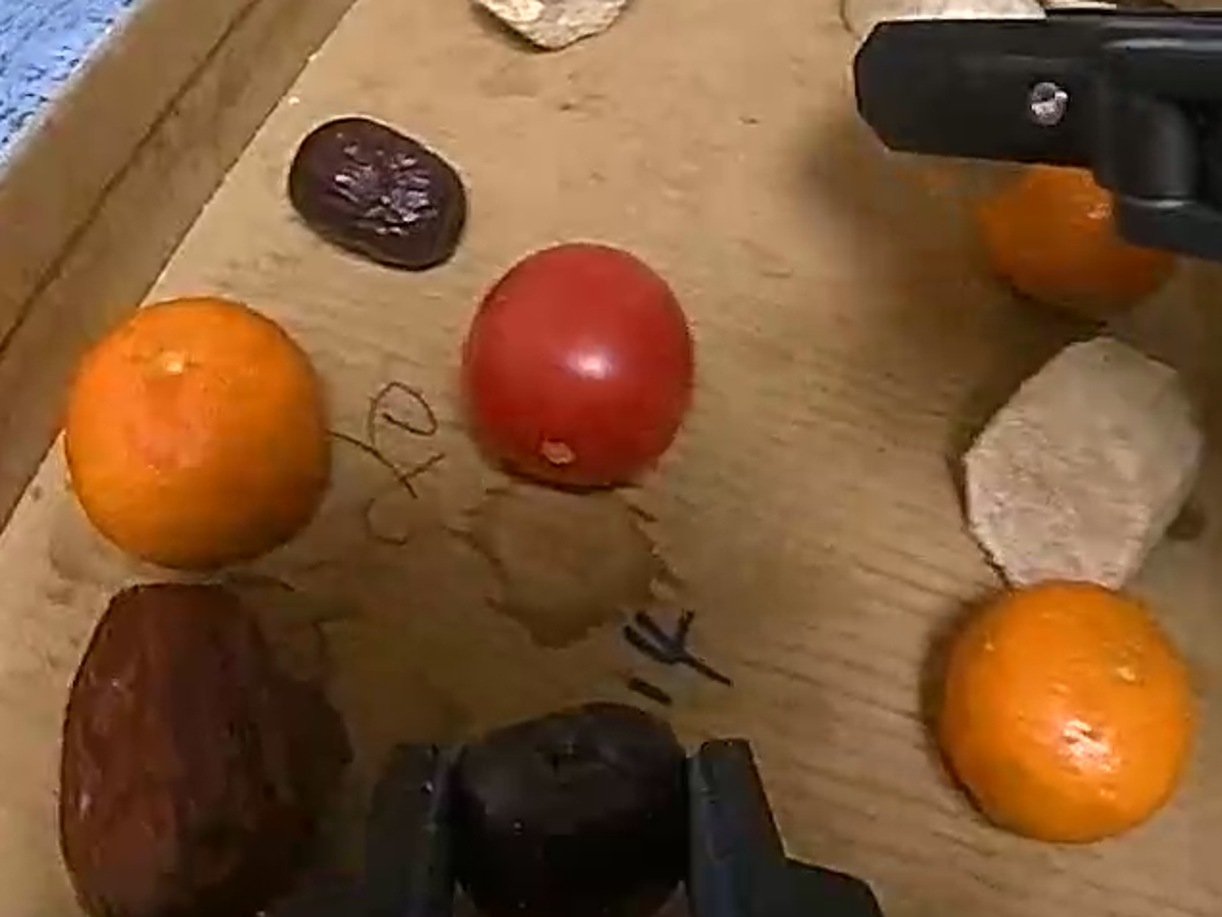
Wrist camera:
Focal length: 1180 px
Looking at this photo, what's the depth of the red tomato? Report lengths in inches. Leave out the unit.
5.6
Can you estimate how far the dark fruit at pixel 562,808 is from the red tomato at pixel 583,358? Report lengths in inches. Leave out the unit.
2.2
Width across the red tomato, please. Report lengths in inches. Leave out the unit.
1.1
